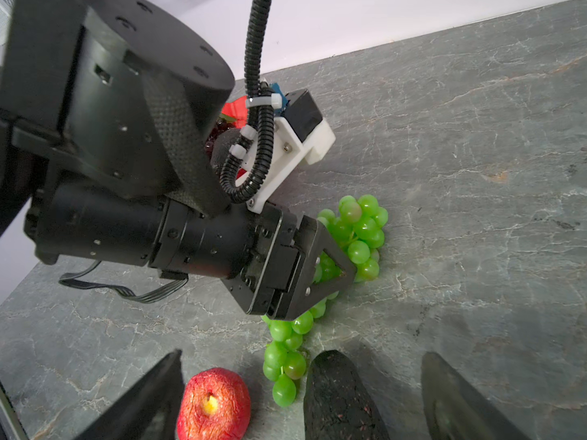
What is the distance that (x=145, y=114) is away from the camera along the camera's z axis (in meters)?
0.100

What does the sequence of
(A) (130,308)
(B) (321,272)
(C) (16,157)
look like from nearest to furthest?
(C) (16,157) → (B) (321,272) → (A) (130,308)

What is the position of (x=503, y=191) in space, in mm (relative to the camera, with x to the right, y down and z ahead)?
(194, -25, 246)

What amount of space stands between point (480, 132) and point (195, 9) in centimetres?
67.9

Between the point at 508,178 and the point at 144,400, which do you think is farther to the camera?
the point at 508,178

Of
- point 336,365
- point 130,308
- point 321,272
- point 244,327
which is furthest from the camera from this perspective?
point 130,308

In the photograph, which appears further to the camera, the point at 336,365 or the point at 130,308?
the point at 130,308

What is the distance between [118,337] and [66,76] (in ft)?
1.165

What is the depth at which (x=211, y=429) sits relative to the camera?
0.199m

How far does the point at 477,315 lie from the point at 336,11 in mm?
546

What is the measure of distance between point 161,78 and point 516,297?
256 millimetres

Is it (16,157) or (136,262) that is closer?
(16,157)

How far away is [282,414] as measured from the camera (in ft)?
0.743

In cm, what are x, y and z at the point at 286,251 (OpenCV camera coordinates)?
(-0.4, 1.8, 17.2)

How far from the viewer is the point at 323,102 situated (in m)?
0.467

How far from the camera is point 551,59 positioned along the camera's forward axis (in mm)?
307

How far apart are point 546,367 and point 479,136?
21.4 centimetres

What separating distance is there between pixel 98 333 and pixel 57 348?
0.255 ft

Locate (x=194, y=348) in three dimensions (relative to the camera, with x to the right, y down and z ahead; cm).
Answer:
(-10.5, 12.9, 29.9)

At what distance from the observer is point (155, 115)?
0.097m

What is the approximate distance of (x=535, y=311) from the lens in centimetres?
19.0

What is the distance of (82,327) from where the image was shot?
40.5 cm

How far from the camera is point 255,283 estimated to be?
171mm
